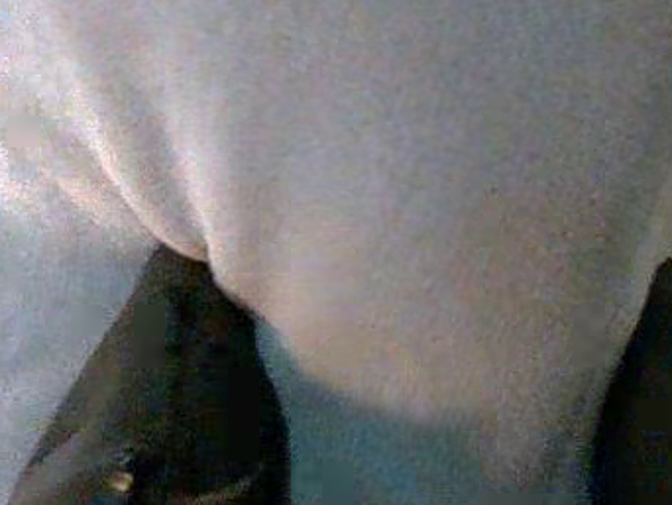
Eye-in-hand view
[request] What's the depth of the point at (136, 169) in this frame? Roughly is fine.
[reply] 7 cm from the camera.
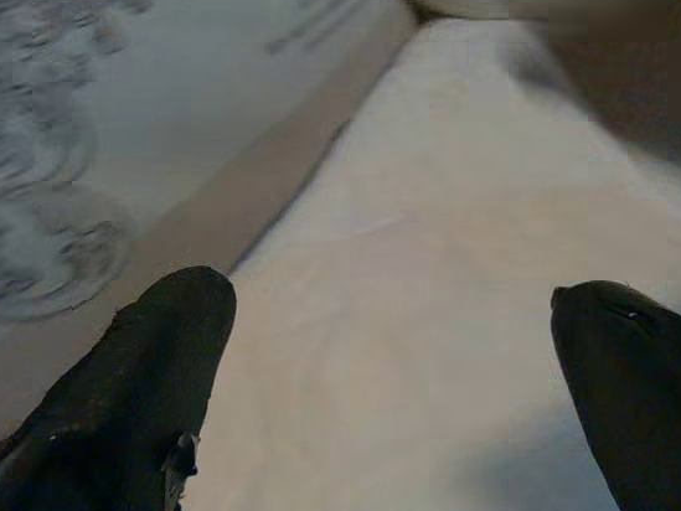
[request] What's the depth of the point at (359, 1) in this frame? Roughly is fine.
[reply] 62 cm from the camera.
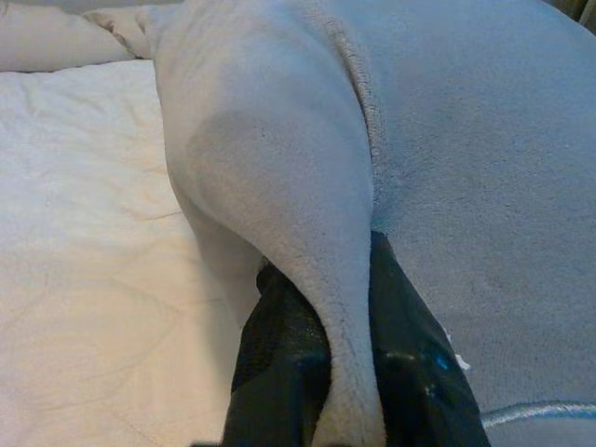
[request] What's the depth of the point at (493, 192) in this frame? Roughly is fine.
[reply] 10 cm from the camera.
